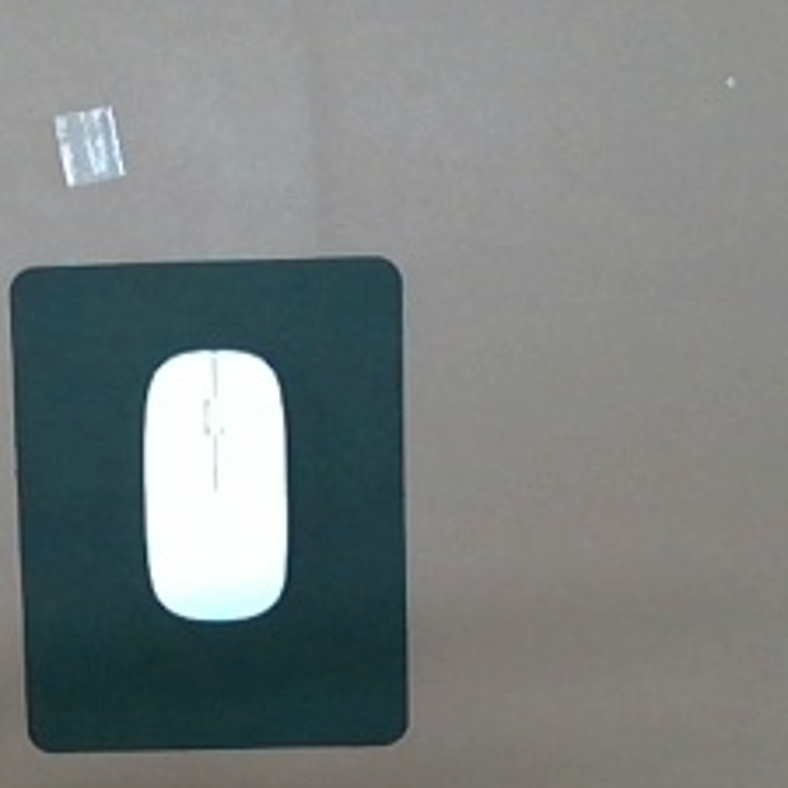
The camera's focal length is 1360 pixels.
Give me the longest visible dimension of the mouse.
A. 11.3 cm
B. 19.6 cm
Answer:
A
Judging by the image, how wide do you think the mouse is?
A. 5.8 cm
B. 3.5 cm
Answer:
A
